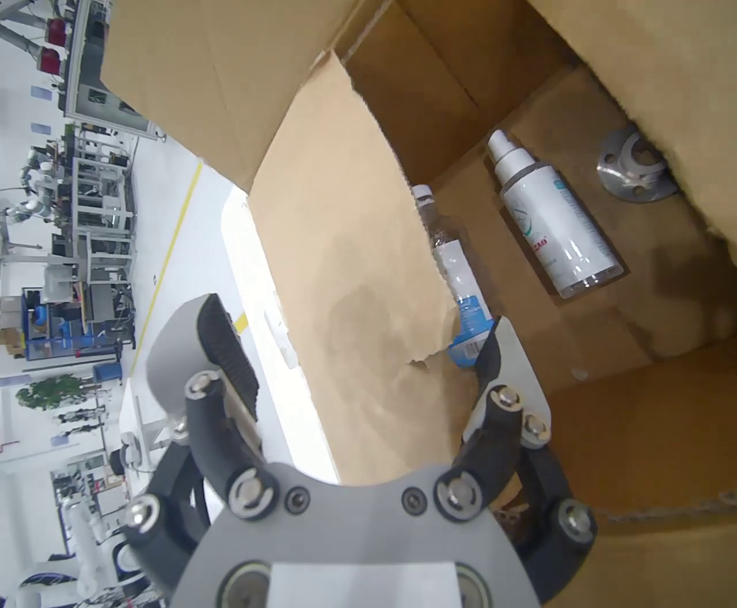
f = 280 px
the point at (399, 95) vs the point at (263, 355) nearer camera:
point at (399, 95)
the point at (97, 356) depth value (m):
5.208
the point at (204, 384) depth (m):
0.080
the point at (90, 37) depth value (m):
2.159
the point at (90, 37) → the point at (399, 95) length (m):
3.996
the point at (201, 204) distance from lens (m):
2.253
